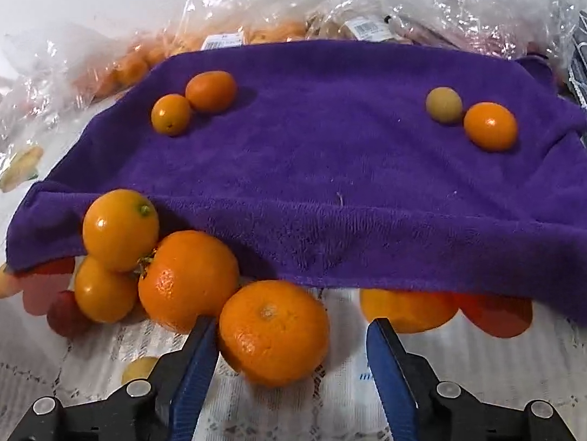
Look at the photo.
| the large orange at (275, 331) - width | 4 centimetres |
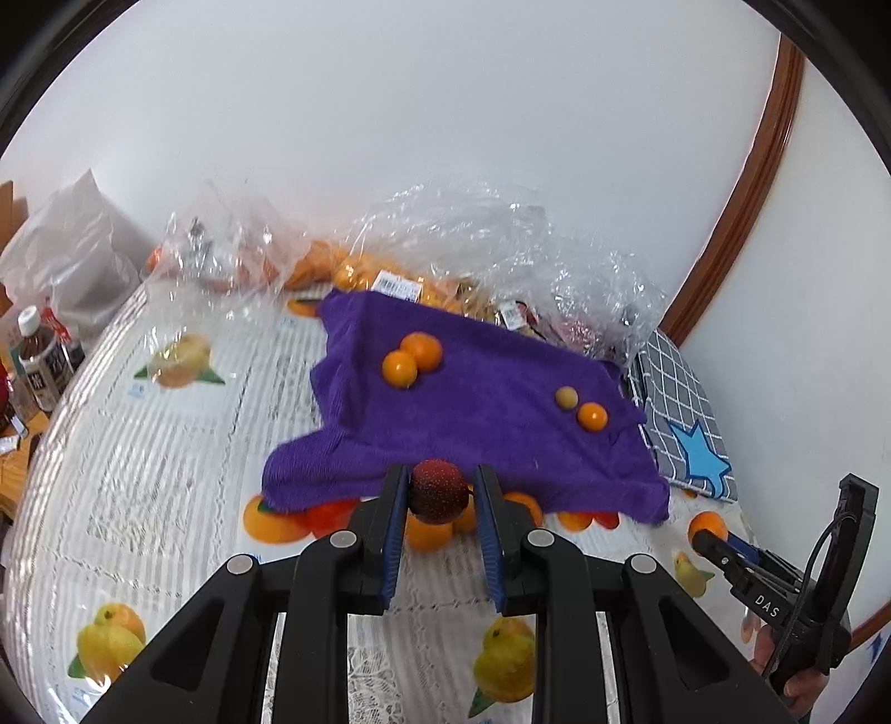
| the small orange at (400, 368) - width | 3 centimetres |
